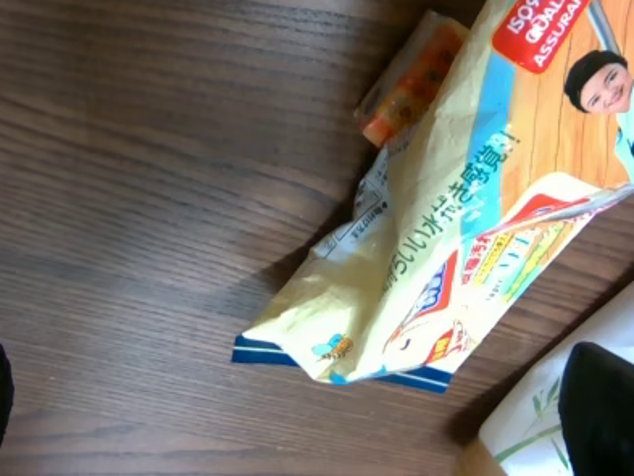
Which way is the snack bag seen at [620, 71] from the gripper, left or right? Use a full sentence.
Relative to the gripper, the snack bag seen at [620, 71] is on the right.
by how far is the snack bag seen at [620, 71] above or below the gripper axis in the wrist cam image
Use a full sentence.
Looking through the wrist camera, the vertical separation between the gripper's forward line and the snack bag seen at [620, 71] is 3.8cm up.
Would a 4cm advance of the TCP along its approach vector fall short of the snack bag seen at [620, 71]? True or false?
true
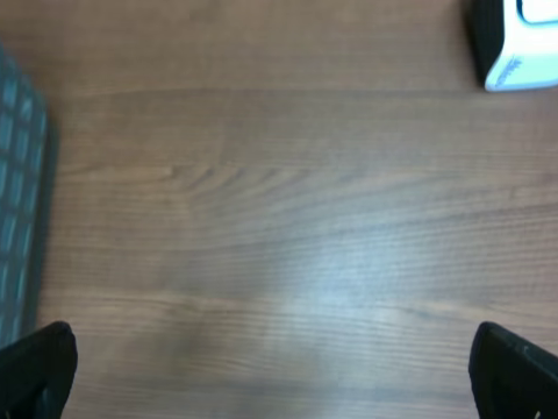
Which way is the white scanner seen at [538, 36] from the gripper, left or right? Use a full sentence.
Relative to the gripper, the white scanner seen at [538, 36] is on the right.
by how far is the white scanner seen at [538, 36] above or below the gripper axis in the wrist cam image
Use a full sentence.
Looking through the wrist camera, the vertical separation between the gripper's forward line and the white scanner seen at [538, 36] is 6.5cm up.
Would a 50cm advance of the TCP along its approach vector fall short of the white scanner seen at [538, 36]? True or false?
false
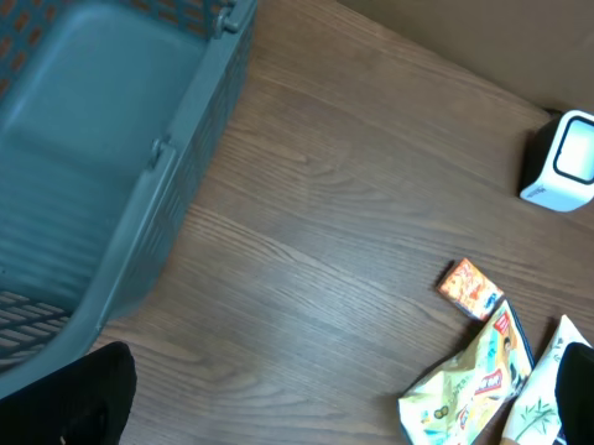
Which way is the yellow snack packet seen at [453, 401] from the gripper, left or right? Use a full sentence.
Relative to the gripper, the yellow snack packet seen at [453, 401] is on the right.
by how far is the yellow snack packet seen at [453, 401] above or below the gripper axis in the wrist cam image
Use a full sentence.
Looking through the wrist camera, the vertical separation between the gripper's forward line and the yellow snack packet seen at [453, 401] is 32.7cm down.
Would a 10cm advance of the TCP along its approach vector fall short of the yellow snack packet seen at [453, 401]? True or false?
true
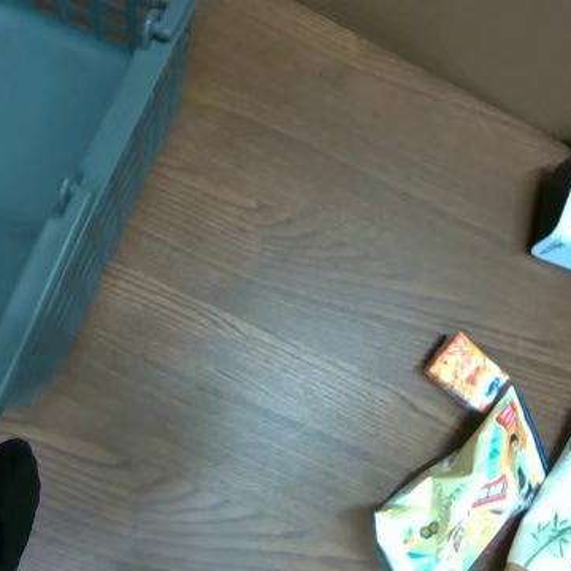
Which way is the yellow snack packet seen at [446, 514] from the gripper, left or right? Use a full sentence.
Relative to the gripper, the yellow snack packet seen at [446, 514] is on the right.
by how far is the yellow snack packet seen at [446, 514] above or below the gripper axis in the wrist cam image
Use a full sentence.
Looking through the wrist camera, the vertical separation between the gripper's forward line and the yellow snack packet seen at [446, 514] is 32.7cm down.
Would a 60cm advance of the TCP along its approach vector fall short of the yellow snack packet seen at [446, 514]? True or false?
false
